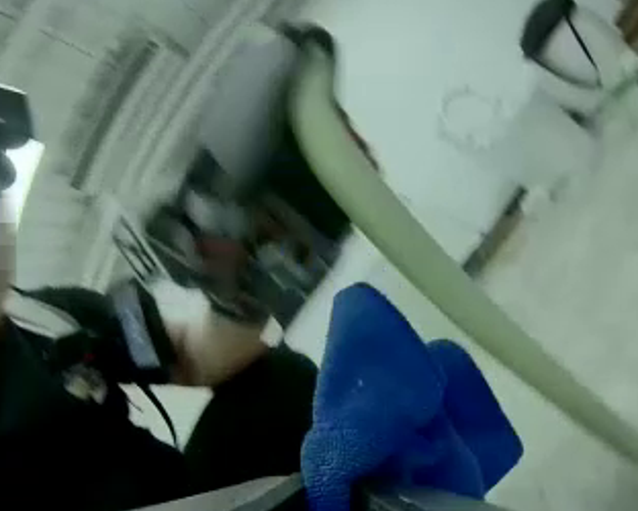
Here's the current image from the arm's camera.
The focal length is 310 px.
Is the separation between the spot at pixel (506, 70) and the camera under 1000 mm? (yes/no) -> No
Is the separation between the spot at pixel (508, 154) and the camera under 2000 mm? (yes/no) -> Yes
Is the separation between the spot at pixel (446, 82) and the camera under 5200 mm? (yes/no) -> Yes
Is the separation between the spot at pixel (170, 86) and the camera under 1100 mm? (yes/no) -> No
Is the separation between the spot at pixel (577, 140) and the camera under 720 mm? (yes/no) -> No
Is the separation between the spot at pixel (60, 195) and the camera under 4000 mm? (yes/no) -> Yes
